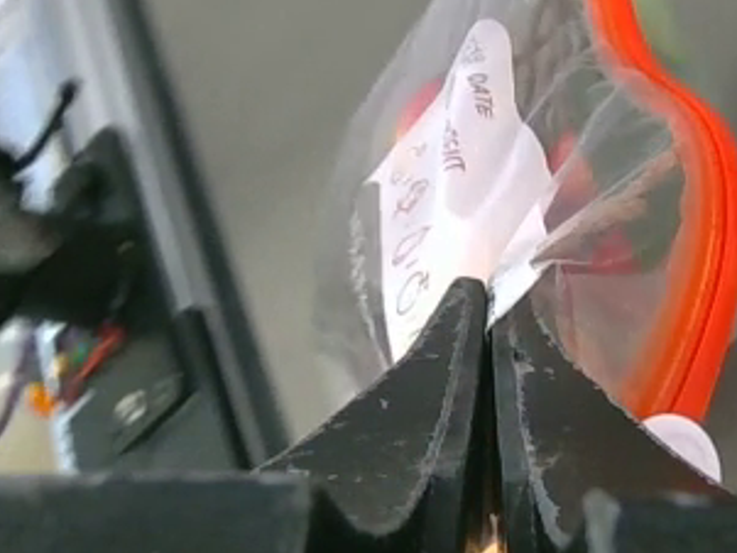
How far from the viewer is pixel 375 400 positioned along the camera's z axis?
0.325 ft

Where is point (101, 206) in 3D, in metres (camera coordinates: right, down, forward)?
(-0.156, -0.043, 0.596)

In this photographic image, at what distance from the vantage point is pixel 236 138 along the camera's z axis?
54.3cm

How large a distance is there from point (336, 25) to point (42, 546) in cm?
48.4

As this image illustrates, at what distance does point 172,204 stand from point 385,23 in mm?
170

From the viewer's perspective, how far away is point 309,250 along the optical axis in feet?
1.593

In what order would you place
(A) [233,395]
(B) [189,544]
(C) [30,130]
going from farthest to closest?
(C) [30,130], (A) [233,395], (B) [189,544]

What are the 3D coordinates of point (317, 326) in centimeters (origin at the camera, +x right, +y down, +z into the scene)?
(-2.3, 2.3, 46.7)

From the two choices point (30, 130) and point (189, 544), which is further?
point (30, 130)

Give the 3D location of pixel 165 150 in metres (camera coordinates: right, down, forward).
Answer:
(-0.118, -0.075, 0.584)

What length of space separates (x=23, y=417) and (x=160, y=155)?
0.185 metres

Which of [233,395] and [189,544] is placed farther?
[233,395]

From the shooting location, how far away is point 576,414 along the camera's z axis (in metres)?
0.093

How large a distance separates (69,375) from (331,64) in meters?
0.243

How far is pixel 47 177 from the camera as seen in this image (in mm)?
669

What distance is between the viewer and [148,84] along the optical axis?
613mm

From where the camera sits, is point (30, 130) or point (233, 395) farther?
point (30, 130)

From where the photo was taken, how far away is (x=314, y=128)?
498 mm

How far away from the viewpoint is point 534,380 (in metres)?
0.102

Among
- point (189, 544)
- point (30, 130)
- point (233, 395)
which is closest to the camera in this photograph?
point (189, 544)

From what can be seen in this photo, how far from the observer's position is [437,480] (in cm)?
7.8

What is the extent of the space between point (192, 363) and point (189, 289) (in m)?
0.042

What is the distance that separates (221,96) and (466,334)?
46.5 cm
